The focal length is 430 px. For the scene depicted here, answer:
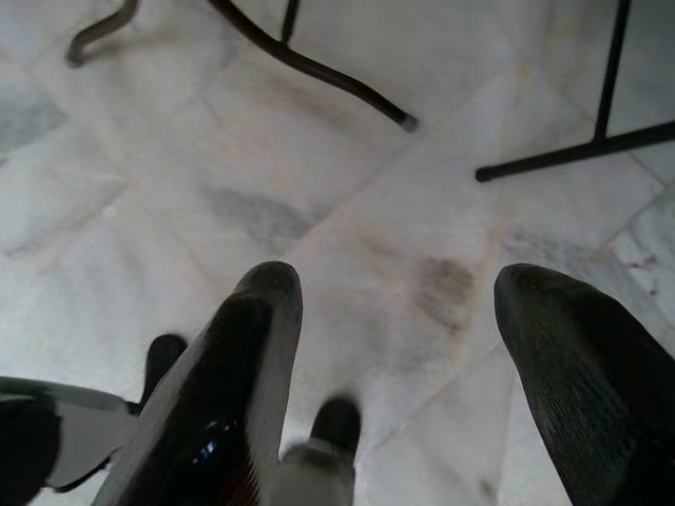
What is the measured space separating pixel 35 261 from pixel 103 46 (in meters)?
0.428

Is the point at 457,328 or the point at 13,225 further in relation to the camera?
the point at 13,225

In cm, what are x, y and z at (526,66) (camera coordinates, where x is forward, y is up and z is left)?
(73.1, 32.0, -32.7)

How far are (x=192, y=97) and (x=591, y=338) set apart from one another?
0.806 m

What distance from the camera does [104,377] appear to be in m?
0.680

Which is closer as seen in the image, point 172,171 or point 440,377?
point 440,377

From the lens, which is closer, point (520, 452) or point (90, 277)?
point (520, 452)

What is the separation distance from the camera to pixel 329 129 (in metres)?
0.714

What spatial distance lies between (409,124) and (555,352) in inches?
26.25

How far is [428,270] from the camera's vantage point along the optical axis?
66.4cm

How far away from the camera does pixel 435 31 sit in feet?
2.506

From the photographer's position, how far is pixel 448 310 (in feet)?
2.141

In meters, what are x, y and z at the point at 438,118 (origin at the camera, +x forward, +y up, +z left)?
(0.705, 0.221, -0.167)

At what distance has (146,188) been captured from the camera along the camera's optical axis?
725 mm

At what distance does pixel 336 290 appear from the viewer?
67.0cm

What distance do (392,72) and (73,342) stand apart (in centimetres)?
70.2

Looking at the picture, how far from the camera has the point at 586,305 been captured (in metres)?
0.072

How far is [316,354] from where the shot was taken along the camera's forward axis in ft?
2.155

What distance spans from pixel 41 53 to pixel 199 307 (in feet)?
2.013

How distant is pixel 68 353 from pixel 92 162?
32.8 centimetres

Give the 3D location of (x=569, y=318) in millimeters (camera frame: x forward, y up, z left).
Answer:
(71, -11, -38)
